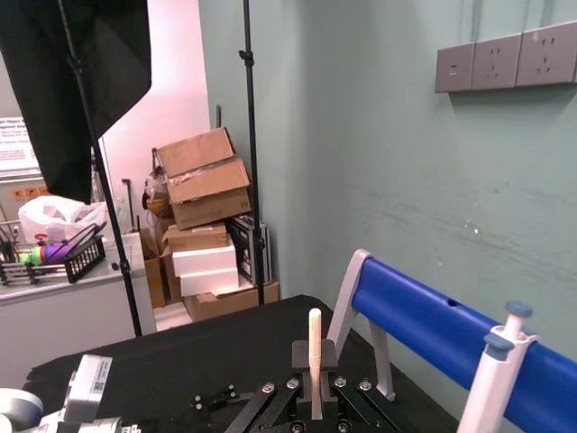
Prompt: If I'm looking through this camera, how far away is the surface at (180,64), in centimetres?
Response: 239.6 centimetres

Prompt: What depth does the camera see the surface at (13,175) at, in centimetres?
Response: 197.4 centimetres

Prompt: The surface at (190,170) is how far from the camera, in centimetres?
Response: 174.3 centimetres

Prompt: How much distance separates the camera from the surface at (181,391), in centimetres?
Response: 59.8 centimetres

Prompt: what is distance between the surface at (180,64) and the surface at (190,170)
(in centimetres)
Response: 107.9 centimetres

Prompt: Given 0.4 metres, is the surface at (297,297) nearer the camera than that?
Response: no

